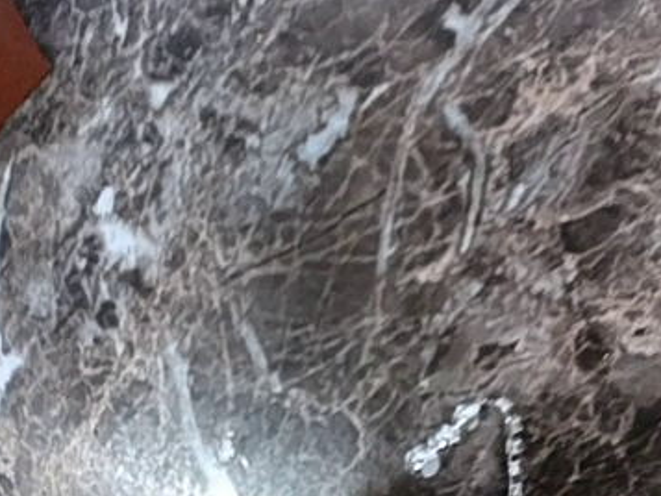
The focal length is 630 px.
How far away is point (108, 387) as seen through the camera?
121mm

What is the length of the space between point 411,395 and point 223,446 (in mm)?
37

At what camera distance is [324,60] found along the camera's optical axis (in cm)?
11.5

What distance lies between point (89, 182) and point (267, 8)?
5.1 centimetres

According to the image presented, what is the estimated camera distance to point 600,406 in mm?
95

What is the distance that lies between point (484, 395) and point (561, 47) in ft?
0.204

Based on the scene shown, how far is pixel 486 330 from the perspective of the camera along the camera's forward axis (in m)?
0.102

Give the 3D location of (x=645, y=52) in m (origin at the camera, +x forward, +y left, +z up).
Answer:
(0.099, -0.055, 0.035)

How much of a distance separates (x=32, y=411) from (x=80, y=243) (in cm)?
3.9

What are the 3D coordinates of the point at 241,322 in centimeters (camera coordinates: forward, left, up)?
(11.4, 1.6, -1.4)

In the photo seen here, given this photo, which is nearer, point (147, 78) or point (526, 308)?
point (526, 308)

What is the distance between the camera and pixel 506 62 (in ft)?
0.347

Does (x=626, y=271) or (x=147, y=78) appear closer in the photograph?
(x=626, y=271)

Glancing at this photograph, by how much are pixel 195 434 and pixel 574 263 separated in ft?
0.246

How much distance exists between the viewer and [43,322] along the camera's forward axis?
127 mm

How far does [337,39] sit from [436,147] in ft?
0.093

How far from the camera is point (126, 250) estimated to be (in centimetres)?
12.2

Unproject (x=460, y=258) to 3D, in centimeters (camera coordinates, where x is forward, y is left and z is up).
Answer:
(10.5, -2.2, -0.2)

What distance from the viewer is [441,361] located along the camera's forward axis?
0.103m

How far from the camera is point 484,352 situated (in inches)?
4.00

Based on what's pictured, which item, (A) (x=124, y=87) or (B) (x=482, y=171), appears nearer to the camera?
(B) (x=482, y=171)
